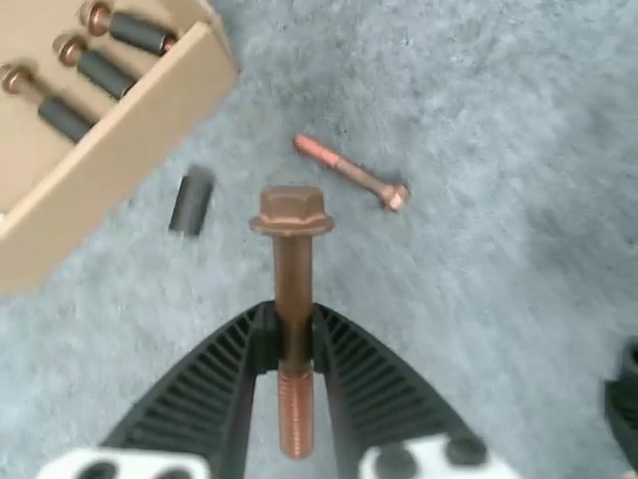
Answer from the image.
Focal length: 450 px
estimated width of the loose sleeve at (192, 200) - 0.7 inches.
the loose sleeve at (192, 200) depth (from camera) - 10.1 inches.
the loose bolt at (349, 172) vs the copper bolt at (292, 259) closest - The copper bolt.
